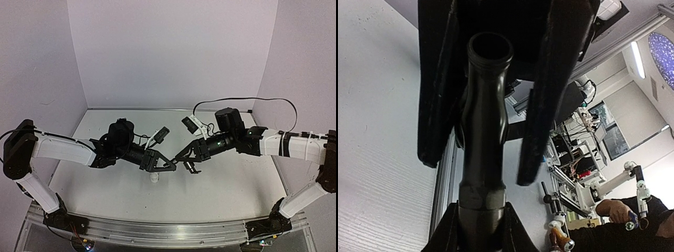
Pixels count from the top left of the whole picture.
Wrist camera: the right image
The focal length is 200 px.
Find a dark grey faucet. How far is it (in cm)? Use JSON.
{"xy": [482, 123], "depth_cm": 8.0}
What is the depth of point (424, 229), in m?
0.259
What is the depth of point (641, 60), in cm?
351.7
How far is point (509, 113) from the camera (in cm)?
72.4
